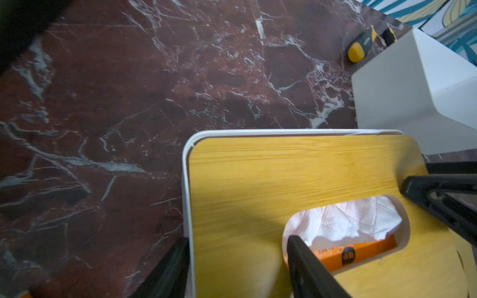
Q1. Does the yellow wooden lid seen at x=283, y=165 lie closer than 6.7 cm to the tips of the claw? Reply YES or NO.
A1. YES

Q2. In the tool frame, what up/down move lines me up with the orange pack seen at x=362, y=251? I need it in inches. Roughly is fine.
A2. down: 1 in

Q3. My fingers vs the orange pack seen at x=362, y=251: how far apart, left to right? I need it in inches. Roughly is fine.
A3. right: 3 in

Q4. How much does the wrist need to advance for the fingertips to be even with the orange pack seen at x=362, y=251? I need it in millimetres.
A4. 12 mm

